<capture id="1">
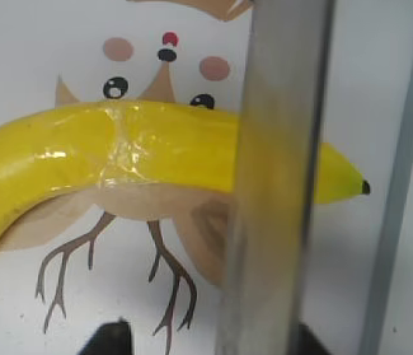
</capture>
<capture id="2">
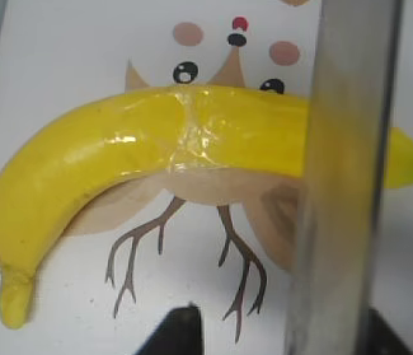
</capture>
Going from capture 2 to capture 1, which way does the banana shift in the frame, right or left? Left.
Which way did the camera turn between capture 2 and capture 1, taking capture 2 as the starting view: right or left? Right.
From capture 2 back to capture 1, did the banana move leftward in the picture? Yes.
